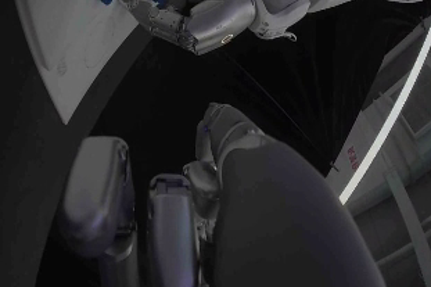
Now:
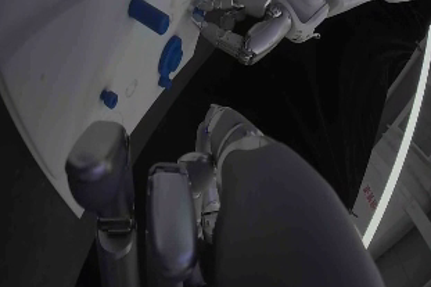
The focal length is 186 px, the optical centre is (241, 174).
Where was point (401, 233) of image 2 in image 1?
[378, 199]
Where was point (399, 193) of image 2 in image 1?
[381, 160]
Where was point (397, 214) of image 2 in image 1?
[376, 179]
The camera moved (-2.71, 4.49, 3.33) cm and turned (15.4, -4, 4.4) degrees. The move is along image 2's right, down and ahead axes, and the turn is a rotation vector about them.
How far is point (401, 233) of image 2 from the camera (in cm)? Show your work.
In image 1: (378, 199)
Lens distortion: too large to triangulate
Depth by eye: about 190.8 cm
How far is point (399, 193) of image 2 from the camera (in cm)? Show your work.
In image 1: (381, 160)
Lens distortion: too large to triangulate
Depth by eye: about 197.1 cm
